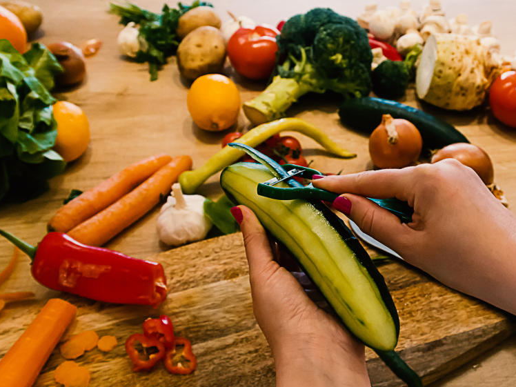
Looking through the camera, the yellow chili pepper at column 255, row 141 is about 26.0in away.
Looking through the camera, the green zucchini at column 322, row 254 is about 16.7in away.
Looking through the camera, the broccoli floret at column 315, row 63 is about 29.2in away.
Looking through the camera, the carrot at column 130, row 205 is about 24.4in away.
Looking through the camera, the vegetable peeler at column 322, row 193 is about 17.4in away.
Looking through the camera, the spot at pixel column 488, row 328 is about 20.1in away.
